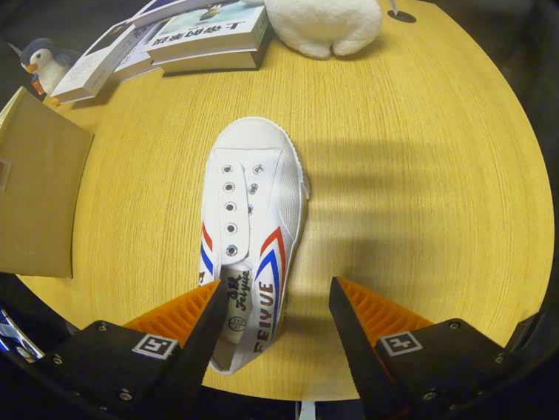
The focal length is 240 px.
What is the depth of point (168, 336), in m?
0.078
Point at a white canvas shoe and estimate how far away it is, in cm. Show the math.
Location: (253, 181)
Opposite edges: (201, 242), (294, 250)
Apparent size = √((294 - 201)² + (250 - 242)²) = 93 px
Actual size ≈ 7.1 cm
Depth = focal length × actual size / apparent size = 240 × 7.1 / 93 = 18.3 cm
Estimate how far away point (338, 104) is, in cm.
25.9
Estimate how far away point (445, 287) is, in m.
0.180
